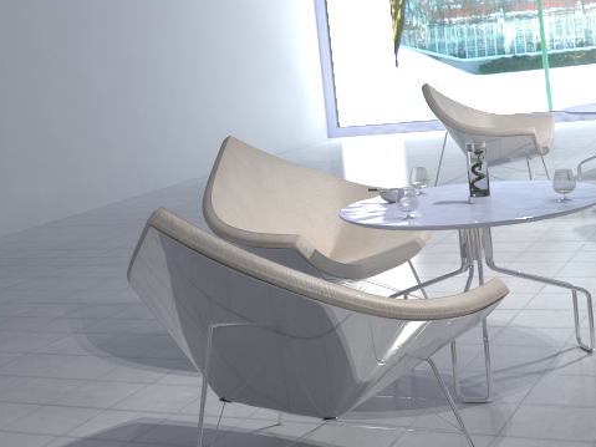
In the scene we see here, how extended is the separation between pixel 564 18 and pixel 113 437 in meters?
10.8

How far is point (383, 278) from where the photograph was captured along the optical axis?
5.02 m

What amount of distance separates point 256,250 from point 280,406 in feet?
3.66

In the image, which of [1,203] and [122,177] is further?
[122,177]

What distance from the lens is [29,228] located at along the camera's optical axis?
7851mm

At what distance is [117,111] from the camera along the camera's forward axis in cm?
890

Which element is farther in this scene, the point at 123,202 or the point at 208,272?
the point at 123,202

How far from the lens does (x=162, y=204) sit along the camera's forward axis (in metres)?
8.38

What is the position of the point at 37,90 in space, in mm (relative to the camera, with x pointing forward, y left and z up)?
(7982, 1913, 978)

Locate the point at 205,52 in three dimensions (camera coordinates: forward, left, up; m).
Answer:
(10.22, 0.86, 1.59)

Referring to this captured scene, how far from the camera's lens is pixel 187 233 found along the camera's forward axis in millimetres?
2365

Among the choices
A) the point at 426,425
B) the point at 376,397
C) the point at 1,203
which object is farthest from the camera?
the point at 1,203

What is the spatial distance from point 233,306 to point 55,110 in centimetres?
606

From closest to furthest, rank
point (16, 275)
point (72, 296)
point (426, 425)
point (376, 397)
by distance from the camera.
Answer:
point (426, 425) → point (376, 397) → point (72, 296) → point (16, 275)

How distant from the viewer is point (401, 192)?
3.26 metres

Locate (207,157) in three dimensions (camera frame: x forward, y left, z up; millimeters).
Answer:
(10197, 844, 612)

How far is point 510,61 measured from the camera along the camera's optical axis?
13332 mm

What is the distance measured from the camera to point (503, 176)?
797 centimetres

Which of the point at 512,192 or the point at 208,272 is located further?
the point at 512,192

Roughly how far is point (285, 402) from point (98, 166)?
6.29 m

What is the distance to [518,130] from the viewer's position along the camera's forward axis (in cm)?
642

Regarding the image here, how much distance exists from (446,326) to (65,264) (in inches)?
160

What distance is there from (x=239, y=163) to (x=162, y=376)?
910 mm
